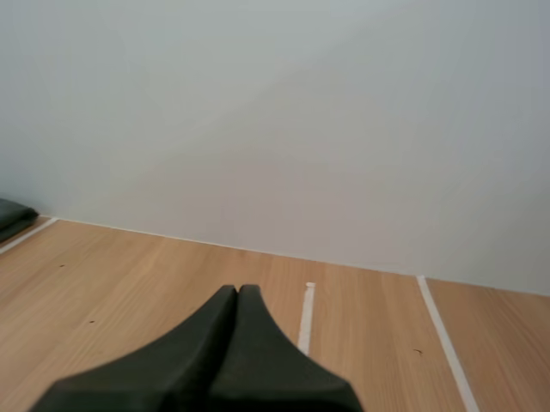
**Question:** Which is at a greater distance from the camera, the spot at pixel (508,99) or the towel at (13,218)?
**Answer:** towel at (13,218)

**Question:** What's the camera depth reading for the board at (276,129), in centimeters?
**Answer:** 44.6

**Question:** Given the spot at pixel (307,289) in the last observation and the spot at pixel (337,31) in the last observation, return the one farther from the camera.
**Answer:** spot at pixel (307,289) in the last observation

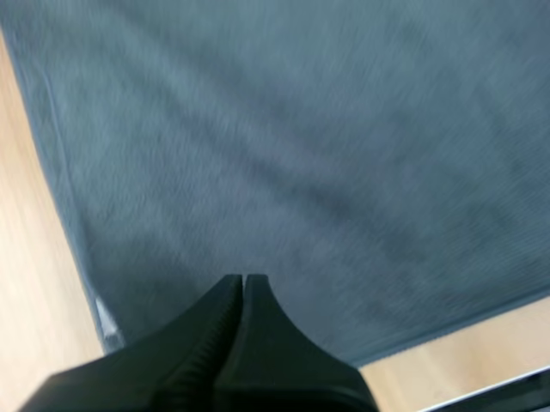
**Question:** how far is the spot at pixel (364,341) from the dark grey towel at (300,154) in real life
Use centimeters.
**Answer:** 10.7

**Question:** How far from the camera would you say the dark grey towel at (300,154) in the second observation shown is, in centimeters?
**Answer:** 18.6

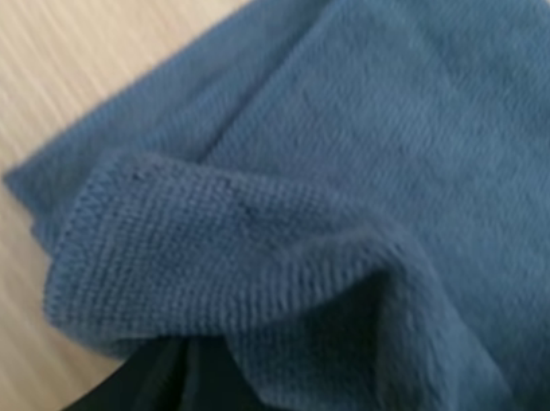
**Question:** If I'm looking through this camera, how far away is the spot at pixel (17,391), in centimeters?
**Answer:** 12.1

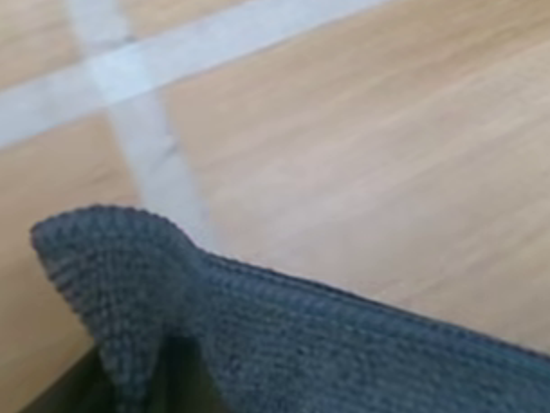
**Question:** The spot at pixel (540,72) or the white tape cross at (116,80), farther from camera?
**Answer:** spot at pixel (540,72)

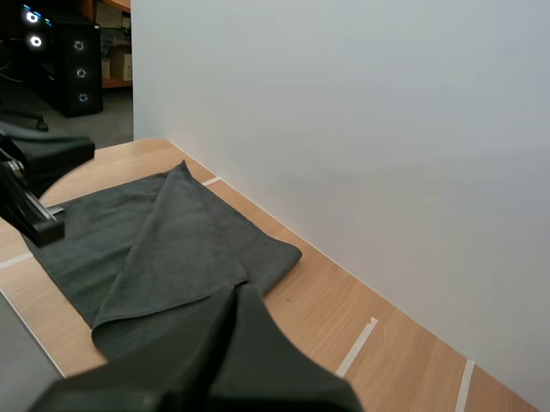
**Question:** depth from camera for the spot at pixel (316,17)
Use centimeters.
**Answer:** 50.5

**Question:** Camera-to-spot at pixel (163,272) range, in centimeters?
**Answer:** 52.3

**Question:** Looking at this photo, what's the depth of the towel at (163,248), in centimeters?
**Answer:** 56.1

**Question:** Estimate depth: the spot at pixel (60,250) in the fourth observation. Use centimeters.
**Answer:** 11.1

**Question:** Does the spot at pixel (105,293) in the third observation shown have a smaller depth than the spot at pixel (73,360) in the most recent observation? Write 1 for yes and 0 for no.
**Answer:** 1

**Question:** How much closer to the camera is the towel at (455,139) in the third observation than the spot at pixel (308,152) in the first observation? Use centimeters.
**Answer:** 27.4

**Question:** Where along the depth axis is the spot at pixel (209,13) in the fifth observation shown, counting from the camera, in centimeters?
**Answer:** 62.4

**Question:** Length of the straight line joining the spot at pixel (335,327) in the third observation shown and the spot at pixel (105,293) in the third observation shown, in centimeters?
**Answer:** 5.8

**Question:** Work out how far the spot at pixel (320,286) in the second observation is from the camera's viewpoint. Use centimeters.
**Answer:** 18.3

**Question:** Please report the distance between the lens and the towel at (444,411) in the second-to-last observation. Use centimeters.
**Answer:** 13.3

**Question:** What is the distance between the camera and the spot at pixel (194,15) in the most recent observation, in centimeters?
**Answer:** 64.9

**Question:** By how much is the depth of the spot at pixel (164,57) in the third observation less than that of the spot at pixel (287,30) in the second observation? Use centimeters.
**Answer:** 3.6

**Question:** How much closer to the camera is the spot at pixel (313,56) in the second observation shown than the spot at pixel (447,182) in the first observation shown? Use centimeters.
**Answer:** 25.1

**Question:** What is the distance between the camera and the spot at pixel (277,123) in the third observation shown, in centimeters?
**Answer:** 16.0

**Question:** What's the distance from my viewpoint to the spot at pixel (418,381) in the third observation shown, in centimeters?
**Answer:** 13.5

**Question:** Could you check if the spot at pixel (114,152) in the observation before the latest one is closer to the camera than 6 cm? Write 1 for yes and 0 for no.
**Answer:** 0

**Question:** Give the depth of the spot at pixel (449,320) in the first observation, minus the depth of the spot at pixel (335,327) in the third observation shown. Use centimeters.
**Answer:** 28.8

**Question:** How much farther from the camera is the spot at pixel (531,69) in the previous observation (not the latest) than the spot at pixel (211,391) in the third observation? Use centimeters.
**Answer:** 6.2

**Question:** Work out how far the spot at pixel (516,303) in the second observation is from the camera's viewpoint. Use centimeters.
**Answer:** 17.5

